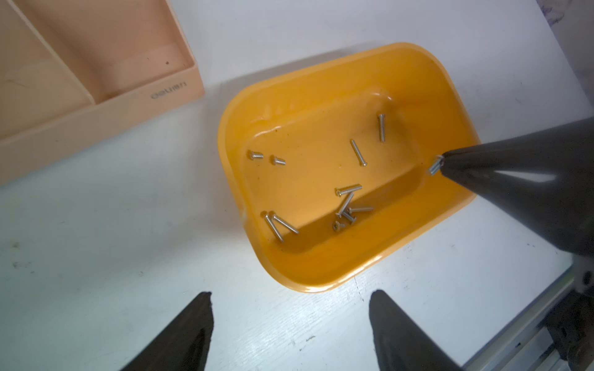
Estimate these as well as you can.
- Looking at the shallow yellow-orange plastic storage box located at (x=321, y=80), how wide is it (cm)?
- About 17 cm
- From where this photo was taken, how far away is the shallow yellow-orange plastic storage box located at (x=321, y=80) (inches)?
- About 8 in
